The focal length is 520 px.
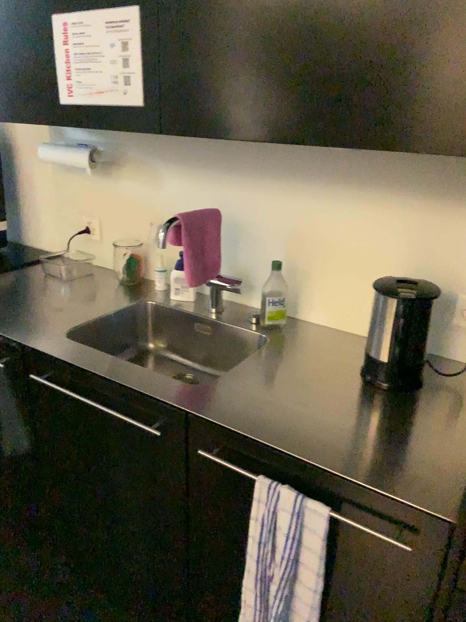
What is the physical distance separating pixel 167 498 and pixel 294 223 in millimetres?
826

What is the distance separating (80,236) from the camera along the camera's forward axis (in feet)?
6.72

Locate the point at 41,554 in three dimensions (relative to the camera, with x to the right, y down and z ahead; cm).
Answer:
(-64, 83, 172)

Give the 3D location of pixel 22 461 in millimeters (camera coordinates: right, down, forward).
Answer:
(-662, 495, 1627)

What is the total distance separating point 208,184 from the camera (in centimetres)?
164

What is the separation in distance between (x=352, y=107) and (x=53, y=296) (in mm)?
1147

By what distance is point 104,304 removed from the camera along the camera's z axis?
1659 mm

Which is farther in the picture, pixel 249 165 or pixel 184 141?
pixel 184 141

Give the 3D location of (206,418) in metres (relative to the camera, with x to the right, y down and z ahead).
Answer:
(-0.05, 0.24, 1.09)

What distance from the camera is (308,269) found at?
5.03 feet

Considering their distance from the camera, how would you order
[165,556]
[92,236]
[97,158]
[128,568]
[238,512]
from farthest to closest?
[92,236] > [97,158] > [128,568] > [165,556] > [238,512]

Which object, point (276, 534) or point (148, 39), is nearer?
point (276, 534)

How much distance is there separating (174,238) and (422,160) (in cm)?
67

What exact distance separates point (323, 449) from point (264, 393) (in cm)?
23

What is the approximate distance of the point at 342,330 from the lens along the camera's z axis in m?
1.53

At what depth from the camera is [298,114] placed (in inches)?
40.9

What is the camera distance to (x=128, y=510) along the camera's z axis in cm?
136

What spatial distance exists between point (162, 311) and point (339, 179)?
70 centimetres

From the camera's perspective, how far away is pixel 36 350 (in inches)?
54.1

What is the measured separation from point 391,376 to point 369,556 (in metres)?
0.39

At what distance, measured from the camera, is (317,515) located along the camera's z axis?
96 centimetres

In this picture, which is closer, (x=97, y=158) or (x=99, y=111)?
(x=99, y=111)

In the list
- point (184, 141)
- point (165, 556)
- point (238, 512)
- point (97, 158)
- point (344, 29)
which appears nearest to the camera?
point (344, 29)
